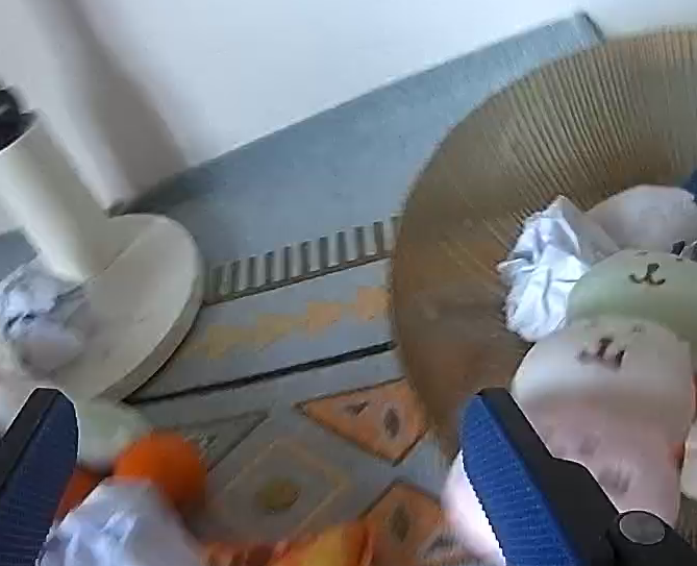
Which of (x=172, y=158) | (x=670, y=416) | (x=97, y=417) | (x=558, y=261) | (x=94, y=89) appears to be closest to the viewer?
(x=670, y=416)

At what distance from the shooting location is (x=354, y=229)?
0.36 meters

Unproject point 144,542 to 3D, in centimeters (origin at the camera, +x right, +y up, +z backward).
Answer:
(-6.4, -8.6, -19.0)

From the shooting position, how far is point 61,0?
12.95 inches

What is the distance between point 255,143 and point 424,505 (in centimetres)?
26.3

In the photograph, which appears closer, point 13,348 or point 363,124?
point 13,348

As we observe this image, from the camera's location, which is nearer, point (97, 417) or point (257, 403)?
point (97, 417)

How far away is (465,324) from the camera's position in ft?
0.79

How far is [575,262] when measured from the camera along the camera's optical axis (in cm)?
22.2

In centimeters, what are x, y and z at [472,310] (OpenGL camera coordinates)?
(4.8, -1.1, -24.7)

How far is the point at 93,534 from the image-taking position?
0.19 meters

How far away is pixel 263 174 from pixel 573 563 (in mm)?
362

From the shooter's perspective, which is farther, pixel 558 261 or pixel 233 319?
pixel 233 319

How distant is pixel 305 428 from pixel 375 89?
0.22 m

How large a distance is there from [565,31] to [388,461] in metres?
0.28

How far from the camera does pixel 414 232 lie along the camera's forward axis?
0.814ft

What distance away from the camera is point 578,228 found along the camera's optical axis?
0.763 feet

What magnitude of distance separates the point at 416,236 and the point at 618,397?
117 mm

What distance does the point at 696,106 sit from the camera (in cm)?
28.2

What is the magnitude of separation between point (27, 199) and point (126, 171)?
97mm

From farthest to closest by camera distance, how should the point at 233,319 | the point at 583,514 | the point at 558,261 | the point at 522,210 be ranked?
the point at 233,319 → the point at 522,210 → the point at 558,261 → the point at 583,514

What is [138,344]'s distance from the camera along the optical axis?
0.32 m

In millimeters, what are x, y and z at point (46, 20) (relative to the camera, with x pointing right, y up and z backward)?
(-181, 159, -336)
